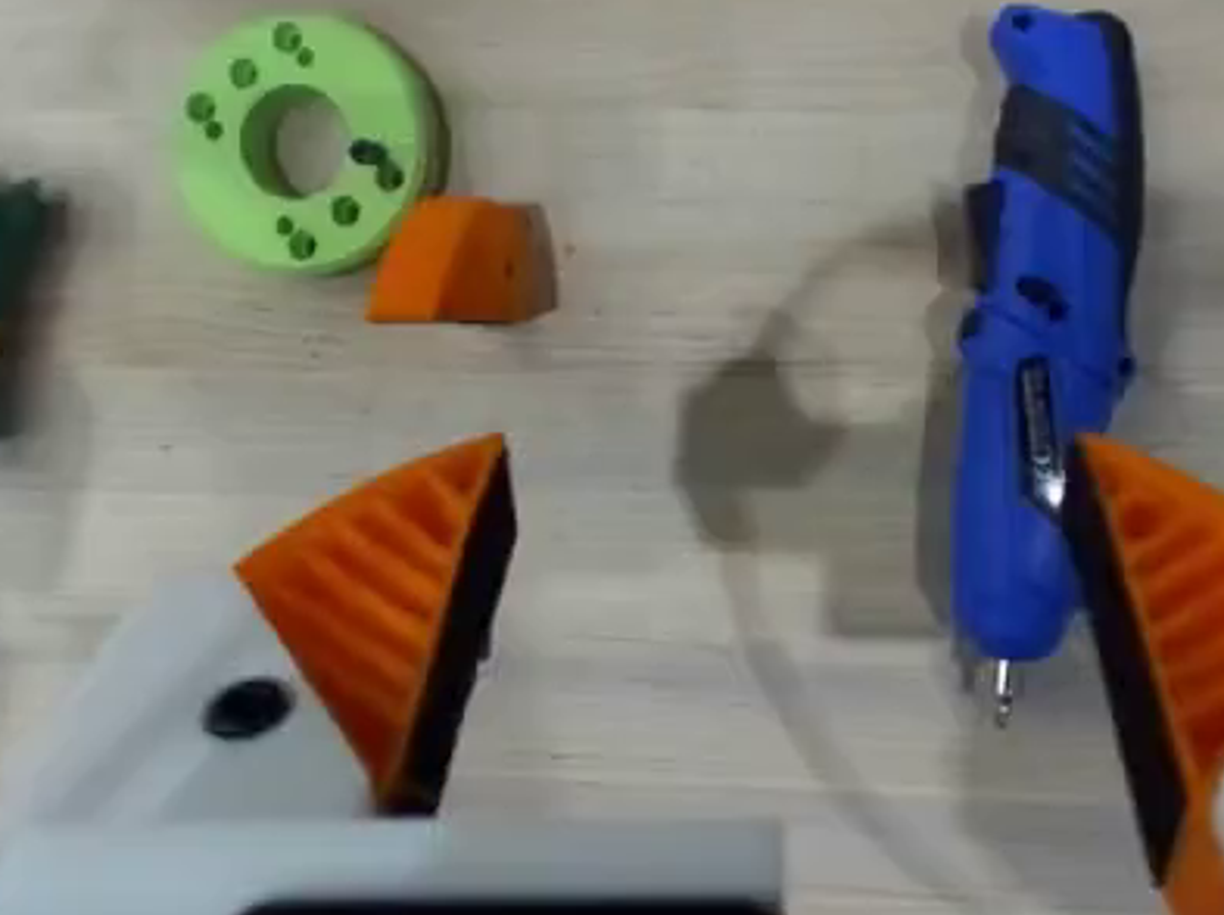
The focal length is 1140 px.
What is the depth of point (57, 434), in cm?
41.7
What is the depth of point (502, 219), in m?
0.36
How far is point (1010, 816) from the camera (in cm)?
39.7
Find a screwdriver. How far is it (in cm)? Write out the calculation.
Location: (1038, 328)
Endpoints: (1026, 659), (1066, 13)
Size in the image = sqrt((1066 - 1026)^2 + (659 - 13)^2) = 647 px
Physical size: about 19.8 cm
Depth = focal length * physical size / size in the image = 1140 * 19.8 / 647 = 34.9 cm
